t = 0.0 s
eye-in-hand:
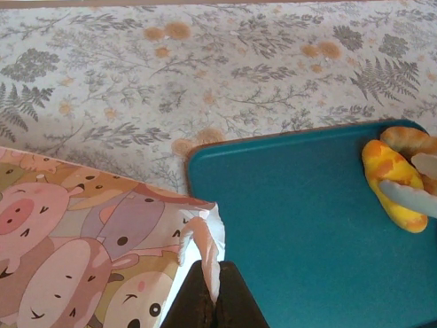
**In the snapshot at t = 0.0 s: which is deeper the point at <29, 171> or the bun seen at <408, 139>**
the bun seen at <408, 139>

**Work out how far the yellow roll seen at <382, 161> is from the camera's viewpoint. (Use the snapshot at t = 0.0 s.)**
456 mm

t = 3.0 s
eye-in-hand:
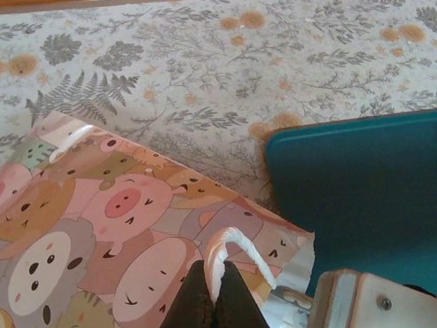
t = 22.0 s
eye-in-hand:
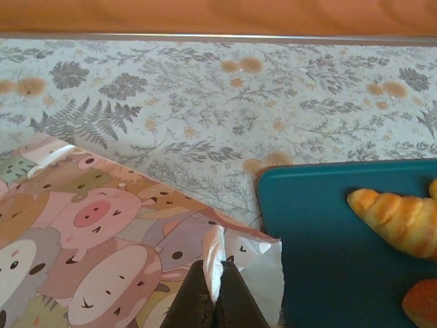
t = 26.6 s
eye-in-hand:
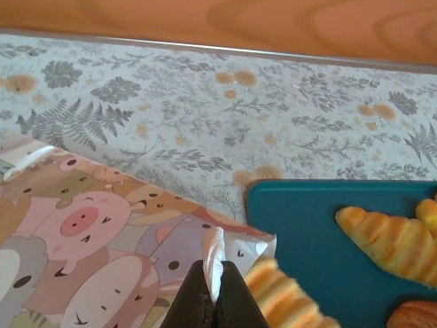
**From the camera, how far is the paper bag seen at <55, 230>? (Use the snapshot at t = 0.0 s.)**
241 mm

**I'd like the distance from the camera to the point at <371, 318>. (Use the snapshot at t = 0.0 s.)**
395 mm

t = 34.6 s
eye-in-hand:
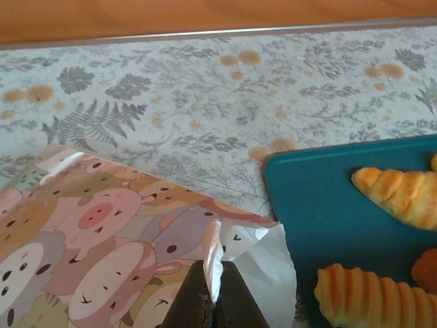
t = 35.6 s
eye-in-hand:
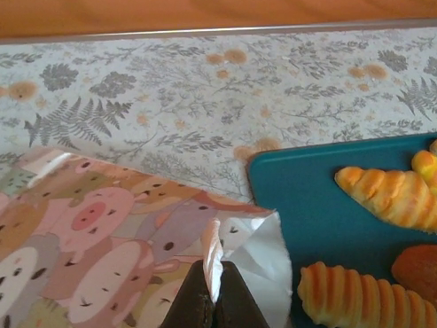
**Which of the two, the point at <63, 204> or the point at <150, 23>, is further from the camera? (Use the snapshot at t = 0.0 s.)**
the point at <150, 23>

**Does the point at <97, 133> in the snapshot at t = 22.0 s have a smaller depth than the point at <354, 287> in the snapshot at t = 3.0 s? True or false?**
false

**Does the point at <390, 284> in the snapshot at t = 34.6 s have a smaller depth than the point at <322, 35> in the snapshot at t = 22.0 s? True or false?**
true

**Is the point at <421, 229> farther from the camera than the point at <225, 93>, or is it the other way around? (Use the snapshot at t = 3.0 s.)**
the point at <225, 93>

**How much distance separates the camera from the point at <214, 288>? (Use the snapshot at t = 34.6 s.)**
75 mm

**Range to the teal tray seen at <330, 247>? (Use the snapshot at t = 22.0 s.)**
430 mm

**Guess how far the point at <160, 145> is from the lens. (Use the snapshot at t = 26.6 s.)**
481 mm

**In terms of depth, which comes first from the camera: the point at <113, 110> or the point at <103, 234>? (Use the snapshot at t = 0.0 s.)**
the point at <103, 234>

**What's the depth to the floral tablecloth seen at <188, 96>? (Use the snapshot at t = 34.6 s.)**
553 mm

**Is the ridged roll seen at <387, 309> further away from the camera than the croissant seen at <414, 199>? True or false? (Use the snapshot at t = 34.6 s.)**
false

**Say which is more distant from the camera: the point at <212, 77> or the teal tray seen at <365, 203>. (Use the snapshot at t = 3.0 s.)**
the point at <212, 77>

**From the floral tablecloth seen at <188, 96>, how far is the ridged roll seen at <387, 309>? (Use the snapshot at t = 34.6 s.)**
390 mm

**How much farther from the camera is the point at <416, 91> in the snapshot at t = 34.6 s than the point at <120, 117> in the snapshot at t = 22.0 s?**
108 mm

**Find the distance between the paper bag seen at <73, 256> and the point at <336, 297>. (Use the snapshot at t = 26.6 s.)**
315 mm

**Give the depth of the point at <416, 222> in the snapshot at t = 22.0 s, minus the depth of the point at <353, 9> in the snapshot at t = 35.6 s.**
-312 mm

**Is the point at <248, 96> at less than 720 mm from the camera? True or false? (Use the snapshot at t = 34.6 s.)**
true

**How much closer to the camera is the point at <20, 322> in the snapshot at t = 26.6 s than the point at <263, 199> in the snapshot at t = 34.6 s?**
283 mm

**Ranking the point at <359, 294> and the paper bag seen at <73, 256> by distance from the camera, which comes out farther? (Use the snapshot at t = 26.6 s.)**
the point at <359, 294>

